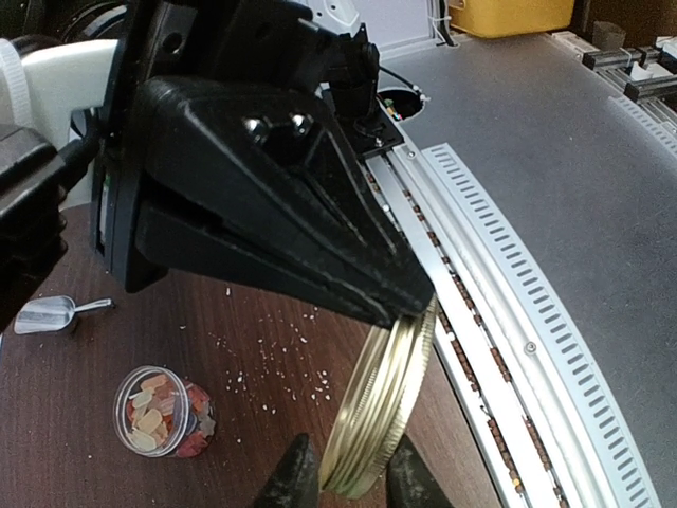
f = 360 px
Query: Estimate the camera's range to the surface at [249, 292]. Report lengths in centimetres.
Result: Close to 38.1 cm.
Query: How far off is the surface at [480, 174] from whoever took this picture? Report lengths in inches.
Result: Approximately 15.8 in.
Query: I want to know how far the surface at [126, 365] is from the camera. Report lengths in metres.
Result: Its depth is about 0.361 m.
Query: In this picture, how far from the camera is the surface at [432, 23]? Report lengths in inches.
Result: Estimated at 23.1 in.
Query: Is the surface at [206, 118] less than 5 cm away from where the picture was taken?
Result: No
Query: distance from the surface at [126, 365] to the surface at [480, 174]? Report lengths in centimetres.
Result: Somewhere around 48.7 cm.
